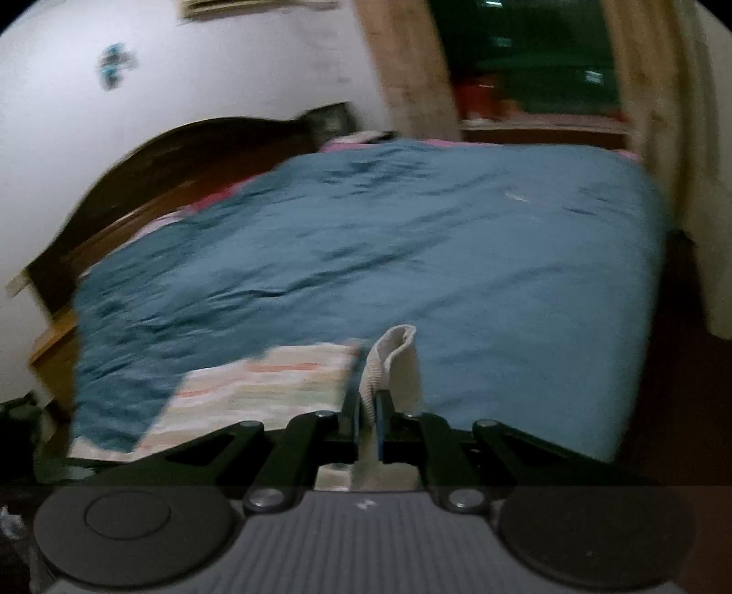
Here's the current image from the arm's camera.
Of the surface at (611, 195) and the dark wooden headboard at (137, 173), the one farther from the camera is the dark wooden headboard at (137, 173).
In camera coordinates, the surface at (99, 173) has a depth of 144.6 cm.
From where the picture was taken, the surface at (498, 75) is about 203.9 cm away.
Subtracting the depth of the surface at (269, 352) from that of the surface at (105, 336) gives 38.6 cm.
For the surface at (387, 125) versus the surface at (505, 394), closer to the camera is the surface at (505, 394).
Taking depth into account, the surface at (105, 336) and the dark wooden headboard at (137, 173) are 128.5 cm apart.
